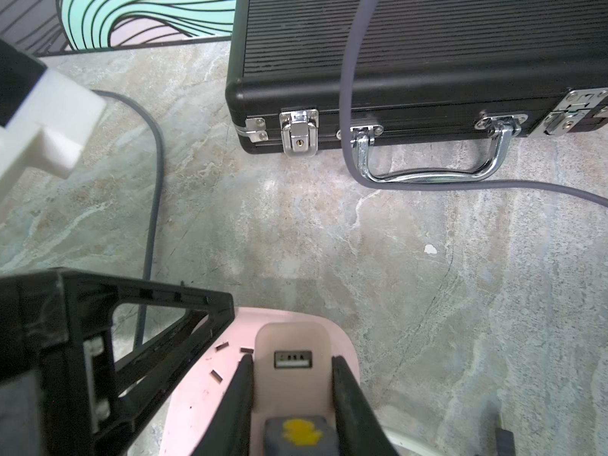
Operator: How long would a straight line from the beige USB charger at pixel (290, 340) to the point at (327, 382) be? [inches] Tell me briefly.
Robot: From the beige USB charger at pixel (290, 340) to the point at (327, 382) it is 0.7 inches.
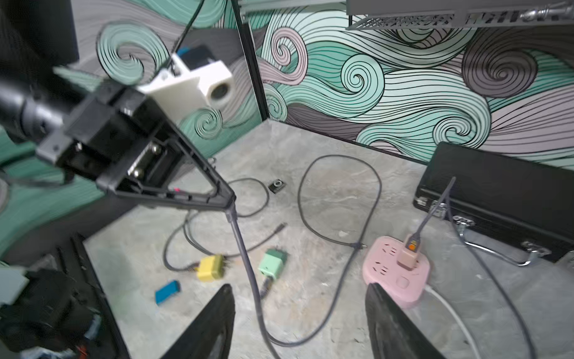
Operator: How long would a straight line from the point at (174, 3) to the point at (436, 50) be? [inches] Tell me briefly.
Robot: From the point at (174, 3) to the point at (436, 50) it is 27.4 inches.
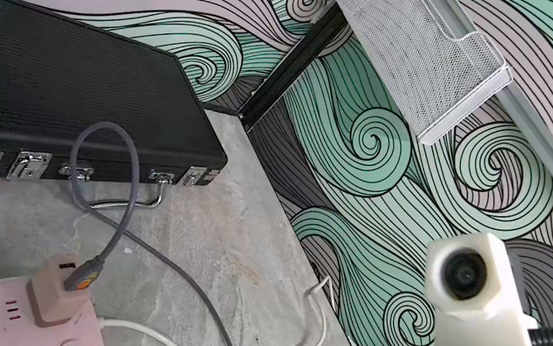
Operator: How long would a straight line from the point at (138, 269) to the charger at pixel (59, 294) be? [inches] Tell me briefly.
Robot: From the point at (138, 269) to the charger at pixel (59, 294) it is 6.0 inches.
